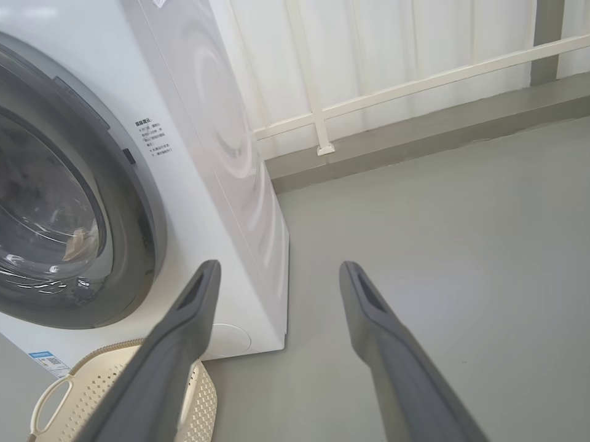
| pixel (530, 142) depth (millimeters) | 1104 |
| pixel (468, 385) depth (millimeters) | 489 |
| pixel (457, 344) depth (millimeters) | 555 |
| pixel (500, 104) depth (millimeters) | 1271 |
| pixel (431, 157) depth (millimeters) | 1216 |
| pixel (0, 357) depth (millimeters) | 848 |
